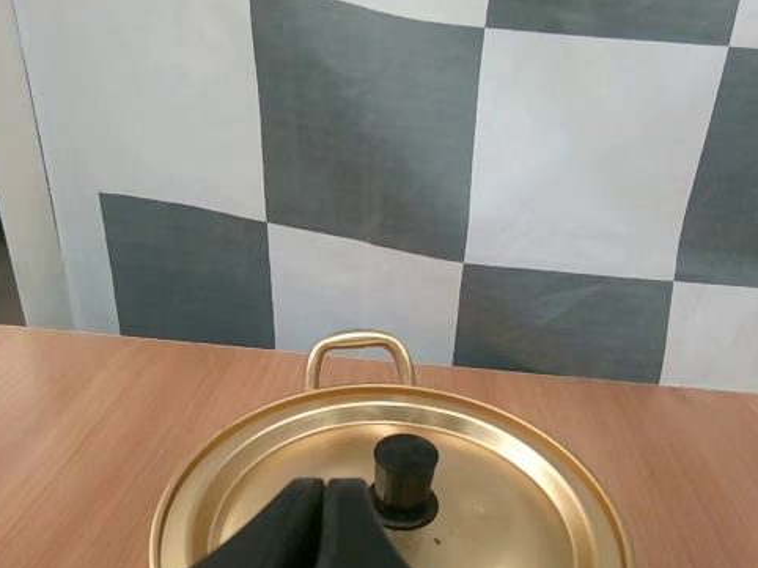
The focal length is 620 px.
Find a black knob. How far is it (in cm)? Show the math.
Position in the image: (406, 458)
Endpoints: (404, 435), (404, 529)
Span in pixels = 529 - 435 = 94 px
True span ≈ 3.3 cm
Distance from the camera = focal length × true span / span in pixels = 620 × 3.3 / 94 = 21.8 cm
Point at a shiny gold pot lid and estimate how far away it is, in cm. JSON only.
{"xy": [526, 549], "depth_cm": 22.1}
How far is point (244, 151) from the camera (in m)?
0.451
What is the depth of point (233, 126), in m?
0.444
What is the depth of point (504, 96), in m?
0.414
